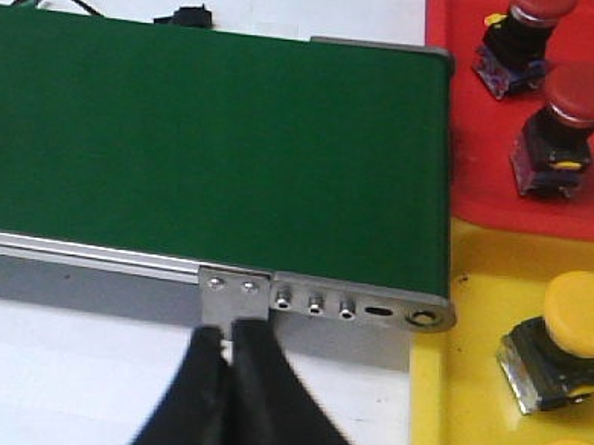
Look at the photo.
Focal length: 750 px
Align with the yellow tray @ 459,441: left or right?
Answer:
Right.
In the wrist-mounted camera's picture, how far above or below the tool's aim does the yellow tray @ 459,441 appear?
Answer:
Down by 6.5 in.
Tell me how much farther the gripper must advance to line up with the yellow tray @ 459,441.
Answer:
About 7.4 in.
